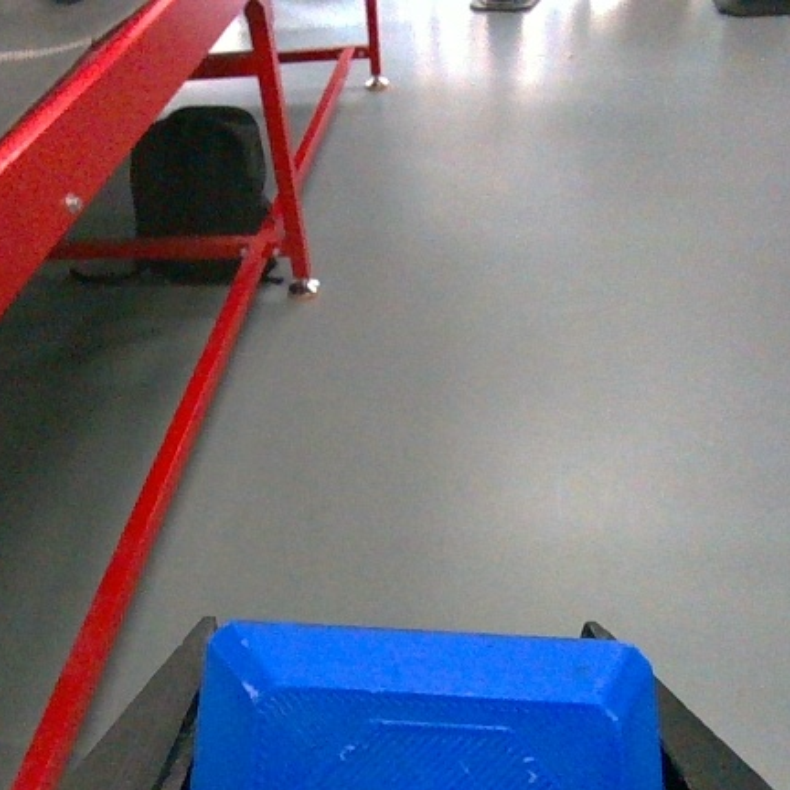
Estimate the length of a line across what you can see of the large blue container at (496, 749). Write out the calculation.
Real size: about 4.2 cm
Endpoints: (196, 749), (659, 749)
Size in pixels = 659 - 196 = 463 px
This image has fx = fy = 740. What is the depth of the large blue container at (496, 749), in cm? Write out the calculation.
Distance = focal length * real size / size in pixels = 740 * 4.2 / 463 = 6.7 cm
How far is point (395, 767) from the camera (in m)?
0.065
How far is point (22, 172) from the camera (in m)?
0.711
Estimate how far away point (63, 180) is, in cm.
77.9
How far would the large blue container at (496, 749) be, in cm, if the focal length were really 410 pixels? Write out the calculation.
Distance = focal length * real size / size in pixels = 410 * 4.2 / 463 = 3.7 cm
